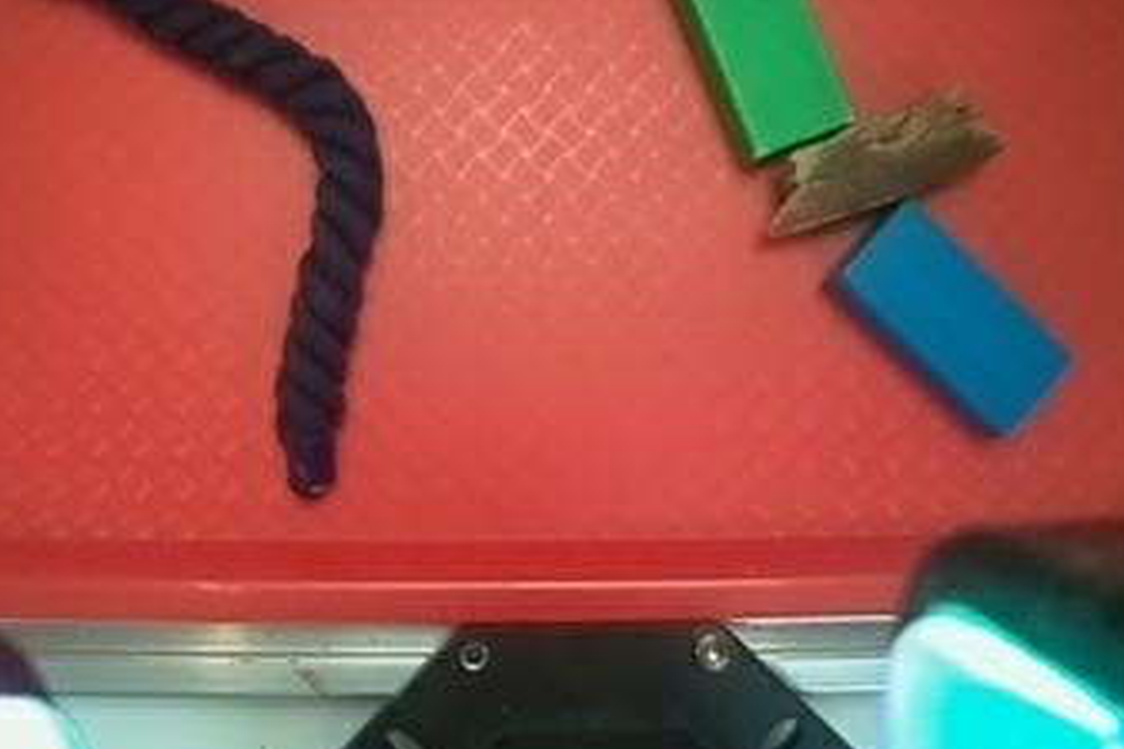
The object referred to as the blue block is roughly 63 mm long.
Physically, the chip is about 57 mm in length.
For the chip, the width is 24 mm.
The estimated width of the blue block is 32 mm.
